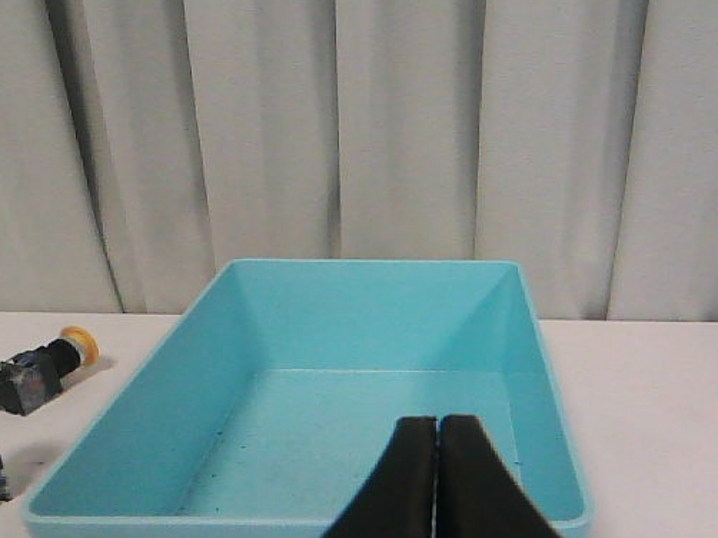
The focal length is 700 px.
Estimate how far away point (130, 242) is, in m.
0.68
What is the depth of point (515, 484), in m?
0.09
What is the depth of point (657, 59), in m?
0.58
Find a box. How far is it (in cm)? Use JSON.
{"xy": [156, 535], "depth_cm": 28.5}
